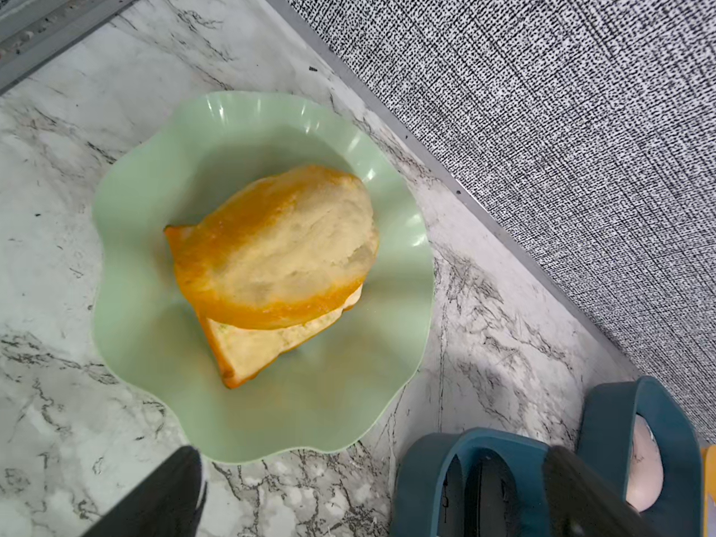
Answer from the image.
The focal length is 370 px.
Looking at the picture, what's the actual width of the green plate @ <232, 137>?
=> 8.5 in
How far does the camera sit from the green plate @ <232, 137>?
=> 10.0 in
